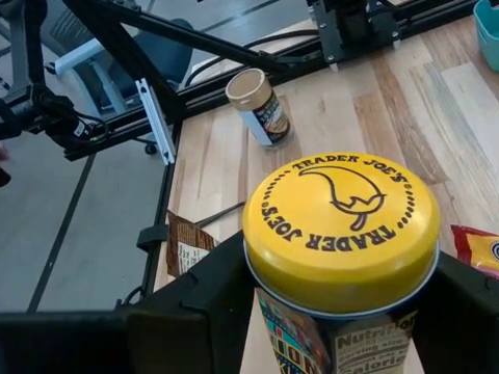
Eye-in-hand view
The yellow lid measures 4.3cm across.
